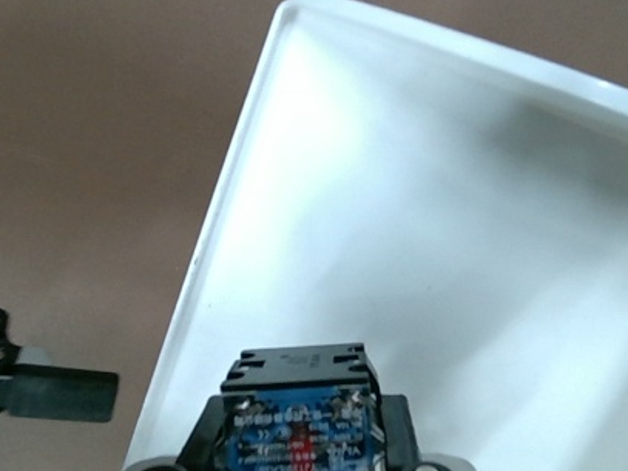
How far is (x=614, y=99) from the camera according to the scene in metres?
0.133

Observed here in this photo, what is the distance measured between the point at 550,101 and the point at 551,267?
2.54 inches

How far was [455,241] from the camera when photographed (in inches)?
7.77

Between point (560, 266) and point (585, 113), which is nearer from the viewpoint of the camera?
point (585, 113)

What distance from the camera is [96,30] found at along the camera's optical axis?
37.7 centimetres

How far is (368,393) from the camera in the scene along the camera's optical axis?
0.134 metres

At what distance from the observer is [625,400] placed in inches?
7.41

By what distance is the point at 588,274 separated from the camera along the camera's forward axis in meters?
0.191

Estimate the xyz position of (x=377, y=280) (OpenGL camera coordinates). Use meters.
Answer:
(0.022, -0.015, -0.204)

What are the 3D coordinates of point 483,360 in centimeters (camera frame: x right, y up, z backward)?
(5.9, -4.3, -20.6)

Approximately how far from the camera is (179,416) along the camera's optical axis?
20.8cm

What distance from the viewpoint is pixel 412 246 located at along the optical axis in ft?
0.655

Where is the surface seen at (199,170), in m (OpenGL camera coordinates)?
(-0.075, 0.043, -0.397)

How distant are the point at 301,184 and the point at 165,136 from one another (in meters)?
0.225

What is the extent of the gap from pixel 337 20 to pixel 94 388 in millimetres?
177

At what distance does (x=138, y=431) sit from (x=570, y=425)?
146 mm

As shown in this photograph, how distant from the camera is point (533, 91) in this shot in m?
0.150

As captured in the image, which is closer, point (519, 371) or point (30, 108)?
point (519, 371)

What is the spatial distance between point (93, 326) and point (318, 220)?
28.3 centimetres

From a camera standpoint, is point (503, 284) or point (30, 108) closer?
point (503, 284)

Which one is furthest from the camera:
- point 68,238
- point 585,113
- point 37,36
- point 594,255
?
point 68,238

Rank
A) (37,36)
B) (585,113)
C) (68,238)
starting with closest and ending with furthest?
(585,113) < (37,36) < (68,238)

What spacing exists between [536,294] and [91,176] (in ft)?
1.004
